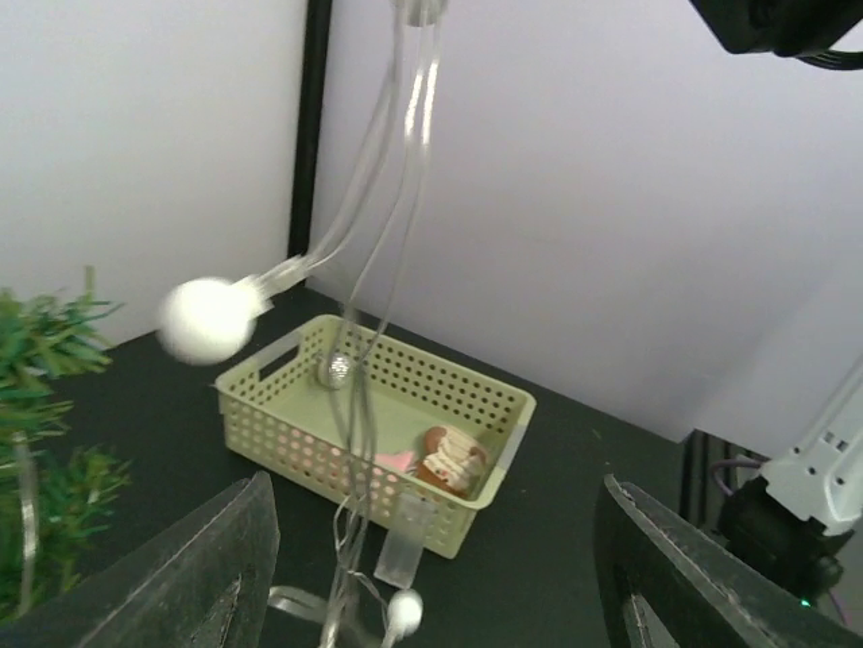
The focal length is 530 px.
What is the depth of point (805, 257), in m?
0.648
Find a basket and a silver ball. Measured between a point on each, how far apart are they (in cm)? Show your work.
Basket: pixel (429, 394), depth ≈ 67.7 cm
Silver ball: pixel (333, 367), depth ≈ 67.4 cm
Gap across the image ≈ 12.7 cm
Depth gap = 67.7 − 67.4 = 0.3 cm
Straight-line distance = √(gap across the image² + depth gap²) = √(12.7² + 0.3²) = 12.7 cm
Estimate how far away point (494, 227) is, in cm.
81.4
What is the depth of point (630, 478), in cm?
65.4
